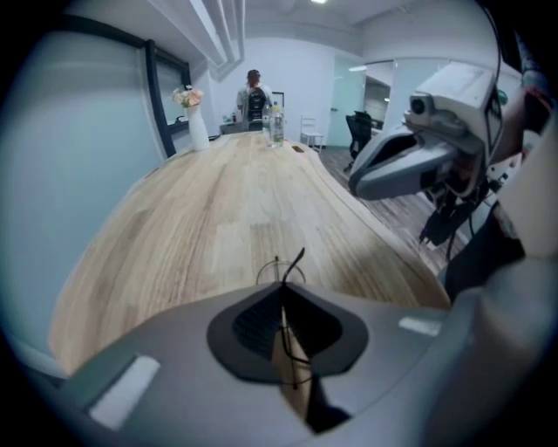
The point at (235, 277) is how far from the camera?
approx. 0.144 meters
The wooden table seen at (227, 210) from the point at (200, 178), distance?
approx. 0.207 meters
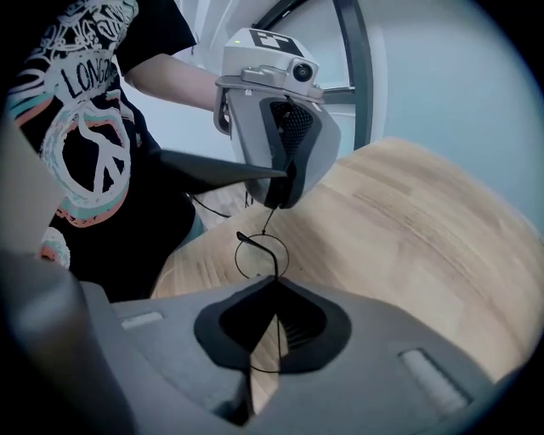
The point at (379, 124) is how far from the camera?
approx. 0.557 meters
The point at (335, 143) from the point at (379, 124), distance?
approx. 0.902 meters
